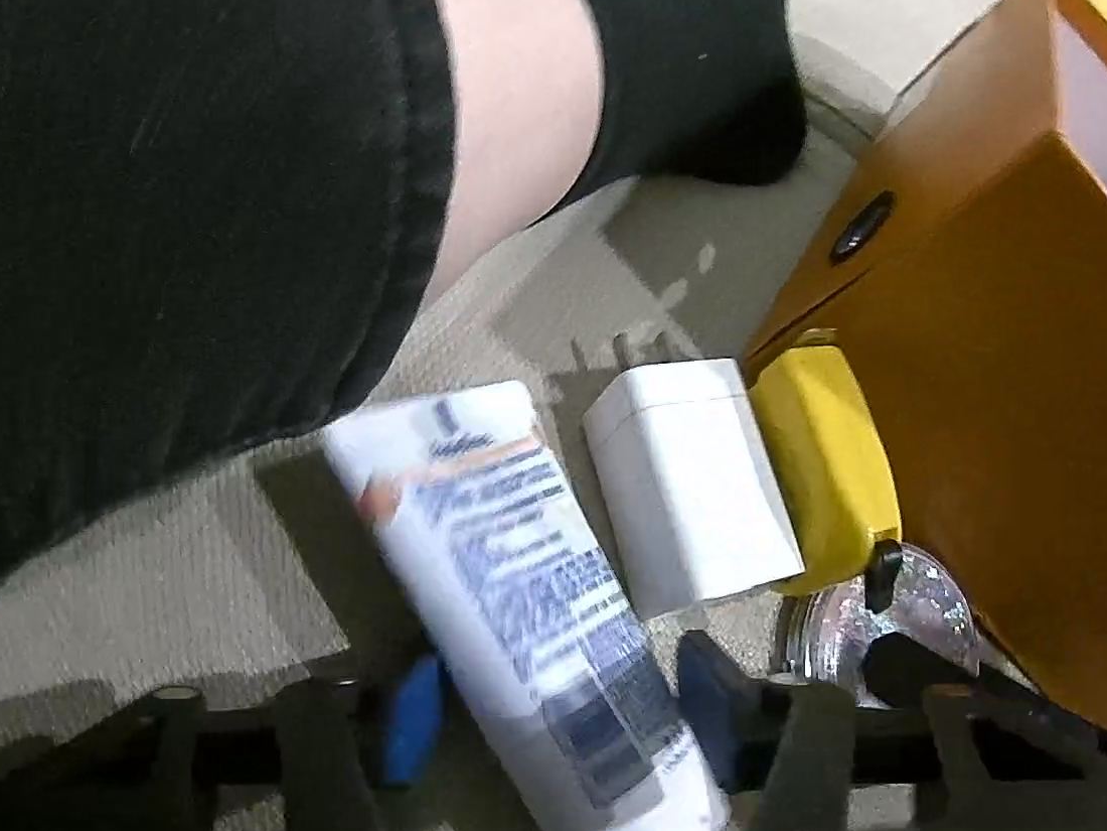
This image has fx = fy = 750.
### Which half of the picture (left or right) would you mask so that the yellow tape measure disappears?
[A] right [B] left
A

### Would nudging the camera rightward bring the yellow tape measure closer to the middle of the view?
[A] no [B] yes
B

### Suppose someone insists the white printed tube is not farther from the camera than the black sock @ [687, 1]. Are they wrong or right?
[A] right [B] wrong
A

